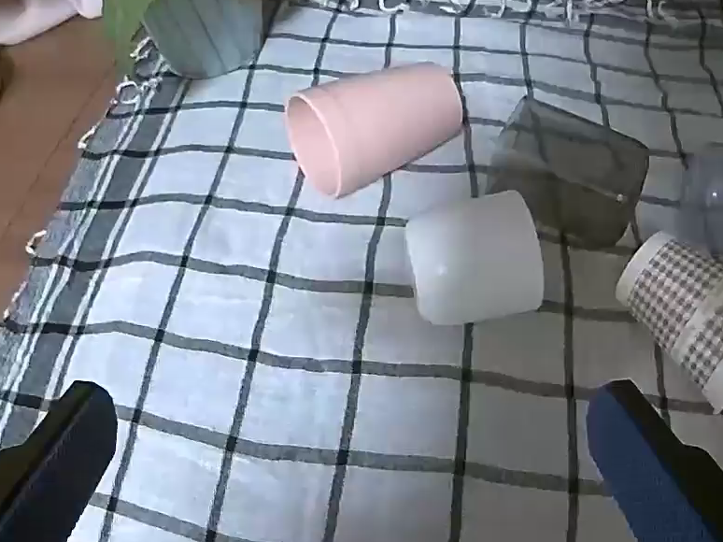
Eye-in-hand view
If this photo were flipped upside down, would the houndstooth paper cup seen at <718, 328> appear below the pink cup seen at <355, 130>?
no

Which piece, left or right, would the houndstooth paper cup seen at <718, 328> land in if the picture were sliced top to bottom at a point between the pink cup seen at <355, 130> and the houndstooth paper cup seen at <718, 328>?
right

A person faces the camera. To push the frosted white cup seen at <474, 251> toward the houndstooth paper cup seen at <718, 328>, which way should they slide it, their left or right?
left

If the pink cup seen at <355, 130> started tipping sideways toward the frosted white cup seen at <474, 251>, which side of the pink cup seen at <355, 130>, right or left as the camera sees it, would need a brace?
right

